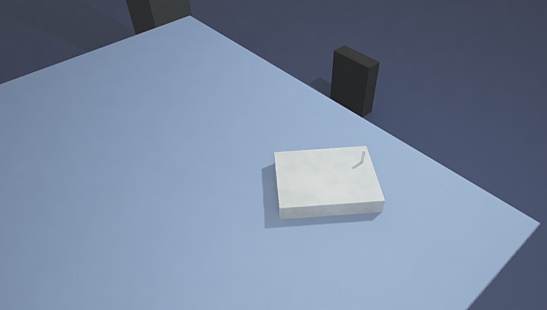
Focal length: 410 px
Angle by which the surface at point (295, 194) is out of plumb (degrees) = 90 degrees
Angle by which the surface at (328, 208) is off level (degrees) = 90 degrees
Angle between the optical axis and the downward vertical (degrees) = 46 degrees
